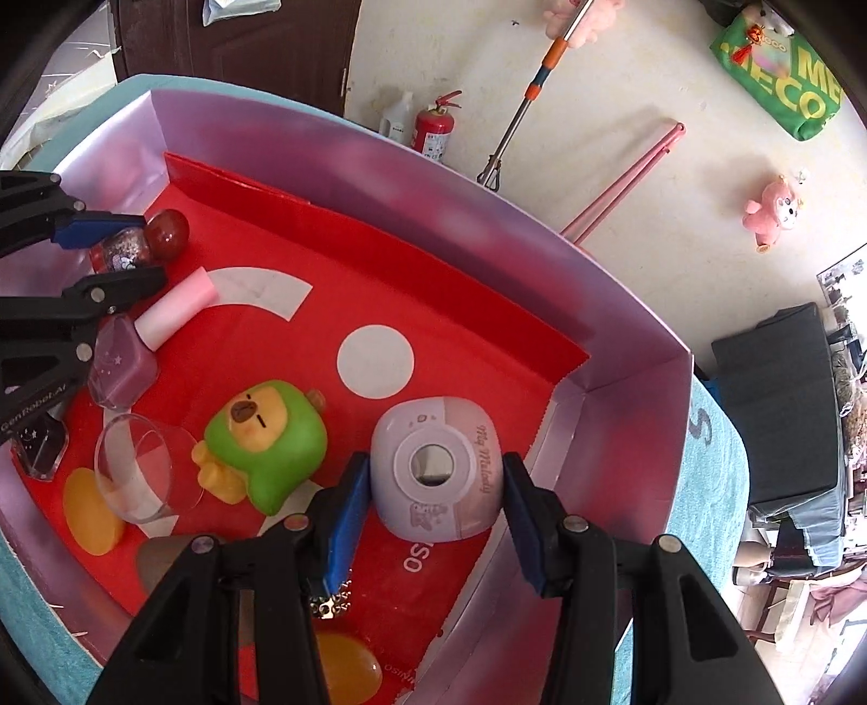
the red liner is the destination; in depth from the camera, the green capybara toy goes farther
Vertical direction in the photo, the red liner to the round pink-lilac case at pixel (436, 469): down.
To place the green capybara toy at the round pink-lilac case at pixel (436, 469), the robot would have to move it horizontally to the right in the image.
